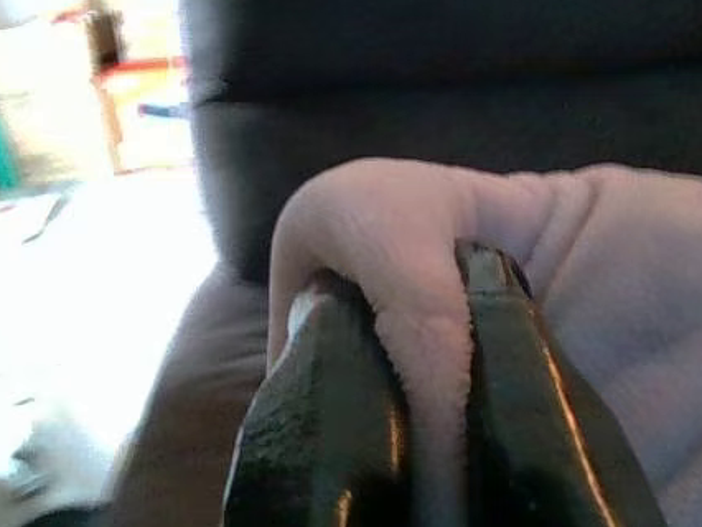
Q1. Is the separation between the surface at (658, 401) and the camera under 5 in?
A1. Yes

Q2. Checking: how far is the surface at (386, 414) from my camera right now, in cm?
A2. 6.2 cm

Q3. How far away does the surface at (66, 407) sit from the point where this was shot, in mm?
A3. 1003 mm

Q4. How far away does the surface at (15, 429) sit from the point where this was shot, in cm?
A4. 96.5 cm

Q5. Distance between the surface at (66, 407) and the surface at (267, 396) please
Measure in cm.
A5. 104.6 cm

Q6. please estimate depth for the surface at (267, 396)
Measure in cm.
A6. 6.5 cm

